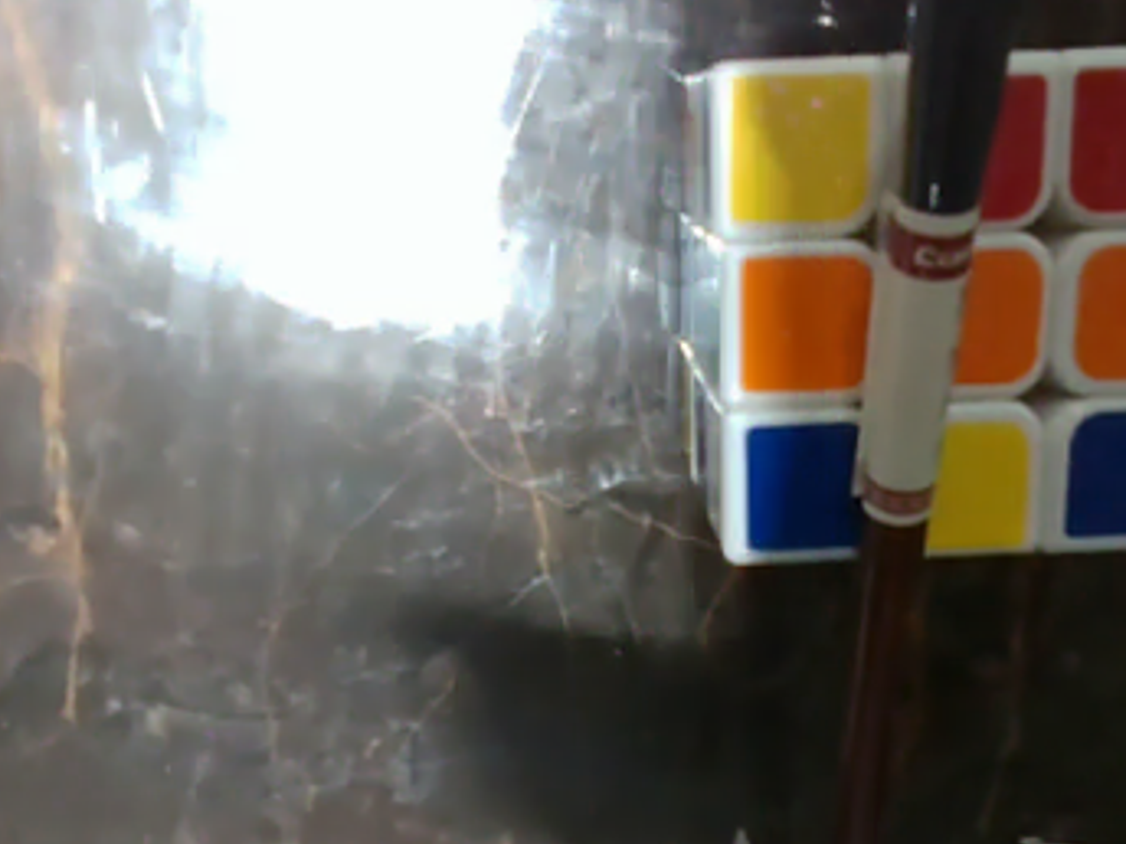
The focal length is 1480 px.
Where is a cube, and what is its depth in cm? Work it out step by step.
Pixel: (1121, 439)
Opposite edges: (1124, 400), (1124, 547)
Apparent size = 547 - 400 = 147 px
Physical size ≈ 1.7 cm
Distance from the camera = focal length · physical size / apparent size = 1480 · 1.7 / 147 = 17.1 cm
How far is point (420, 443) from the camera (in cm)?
22.0
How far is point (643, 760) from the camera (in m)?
0.238
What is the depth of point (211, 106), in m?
0.204
